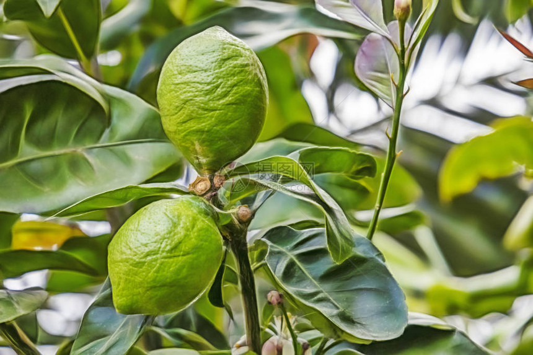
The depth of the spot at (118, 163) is 45.5 cm.
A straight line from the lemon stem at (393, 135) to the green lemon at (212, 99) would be 10.0 cm long.
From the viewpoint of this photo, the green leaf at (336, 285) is 37.4 cm away.
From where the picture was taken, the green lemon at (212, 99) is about 33.2 cm away.
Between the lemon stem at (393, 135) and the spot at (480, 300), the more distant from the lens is the spot at (480, 300).
